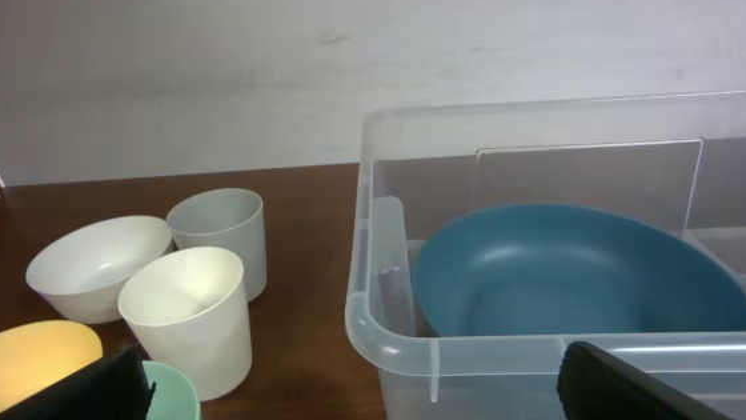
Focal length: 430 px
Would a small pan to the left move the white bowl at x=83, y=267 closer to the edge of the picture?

no

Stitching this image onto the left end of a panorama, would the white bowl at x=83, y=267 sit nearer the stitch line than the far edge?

no

